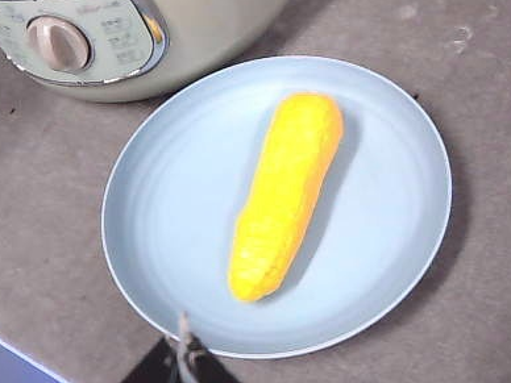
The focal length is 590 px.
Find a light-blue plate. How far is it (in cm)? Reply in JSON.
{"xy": [179, 180], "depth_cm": 38.6}
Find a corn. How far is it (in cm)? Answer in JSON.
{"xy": [306, 128], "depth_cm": 33.4}
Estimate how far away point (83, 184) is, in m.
0.417
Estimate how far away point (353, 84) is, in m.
0.368
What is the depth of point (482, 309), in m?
0.300
